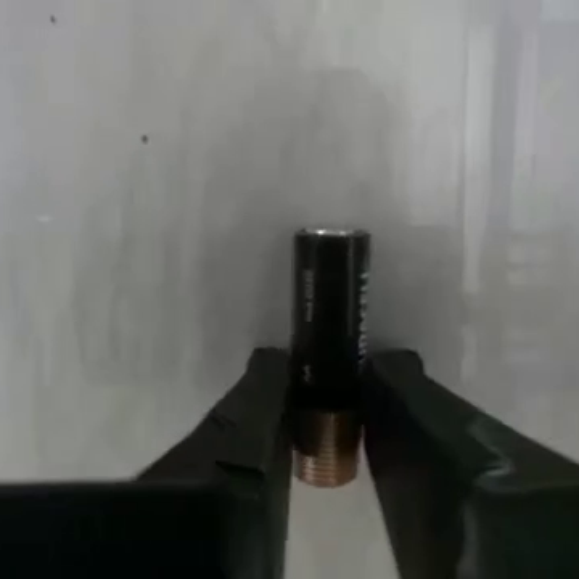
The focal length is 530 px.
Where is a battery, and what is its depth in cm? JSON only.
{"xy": [332, 303], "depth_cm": 9.5}
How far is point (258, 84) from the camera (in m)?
0.098
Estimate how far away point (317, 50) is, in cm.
9.6
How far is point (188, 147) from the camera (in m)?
0.101
